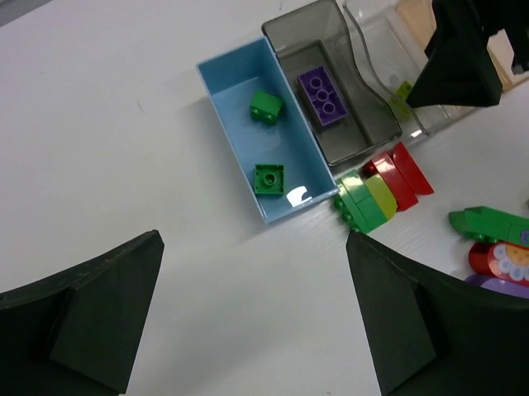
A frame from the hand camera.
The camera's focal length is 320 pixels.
How much does the wrist need to advance for the fingertips to be even with the blue bin near (240, 140) in inches? A rough figure will do.
8 inches
How far is the blue bin near (240, 140) displaced sideways from the gripper fingers in inches? A rough figure will do.
1 inch left
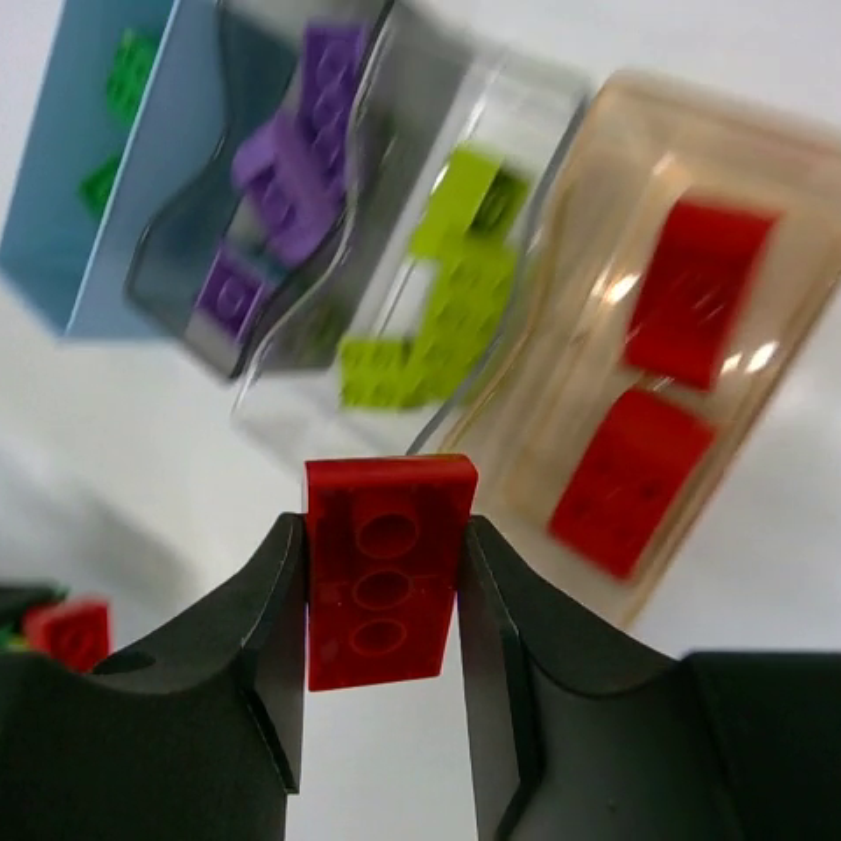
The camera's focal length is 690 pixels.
How much does the wrist need to advance for the fingertips to be even with the tan bin near (817, 167) in inches? A rough figure will do.
5 inches
How far is the tan bin near (817, 167) displaced sideways from the gripper fingers in inches? A rough figure will do.
5 inches right
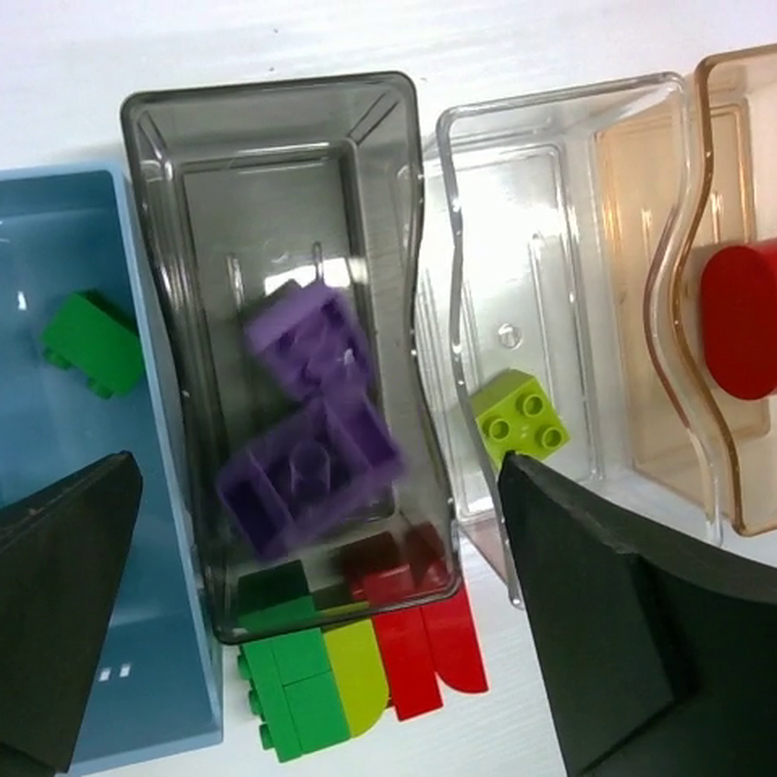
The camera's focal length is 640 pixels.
How much does the wrist need to advance for the fingertips to be even with the red rounded brick near (774, 313) in inches? A rough figure will do.
4 inches
How far is the green brick near (93, 342) displaced sideways from the gripper fingers in inches? A rough figure will do.
3 inches left
